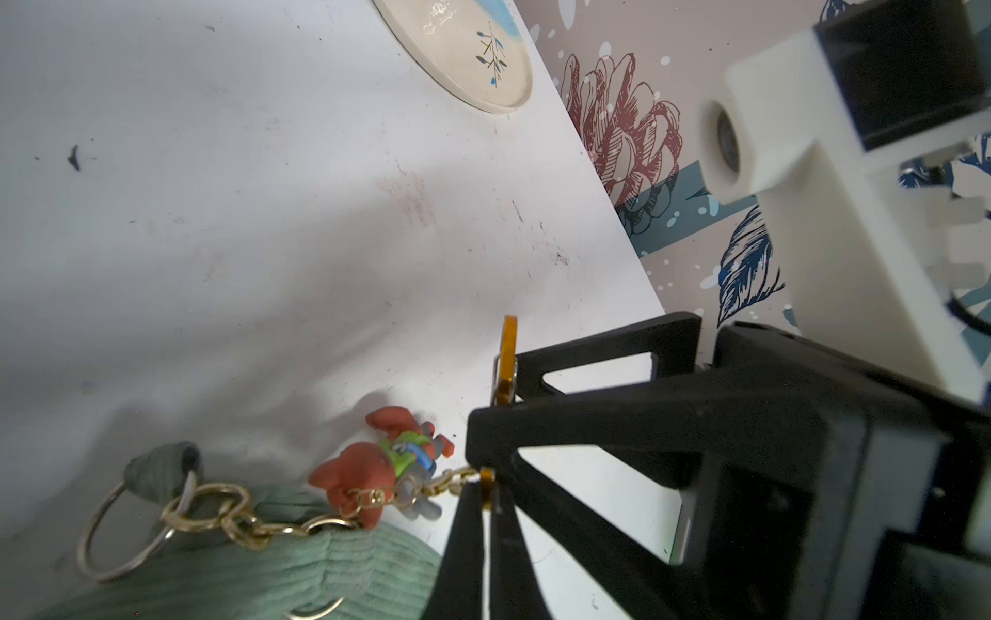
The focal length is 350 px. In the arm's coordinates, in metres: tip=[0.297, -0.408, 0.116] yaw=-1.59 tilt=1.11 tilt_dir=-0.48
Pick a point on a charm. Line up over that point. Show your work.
Charm: pixel (380, 474)
Spot straight below the gripper: (389, 497)
Gap right in the picture: about -0.005 m
Gap up in the picture: about 0.008 m
Picture right, in the arm's axes = (cos(yaw), sin(yaw)) = (cos(-1.59), sin(-1.59)) = (-0.019, -1.000)
Picture up, in the arm's axes = (-sin(yaw), cos(yaw)) = (1.000, -0.019)
Move = gap right * picture right + gap up * picture up = -0.005 * (-0.019, -1.000) + 0.008 * (1.000, -0.019) = (0.008, 0.005) m
Target = tip + move = (0.297, -0.408) + (0.008, 0.005) = (0.305, -0.403) m
Length of the move = sqrt(0.008^2 + 0.005^2) = 0.009 m
Already lined up (within 0.02 m)? 0.009 < 0.02, so yes
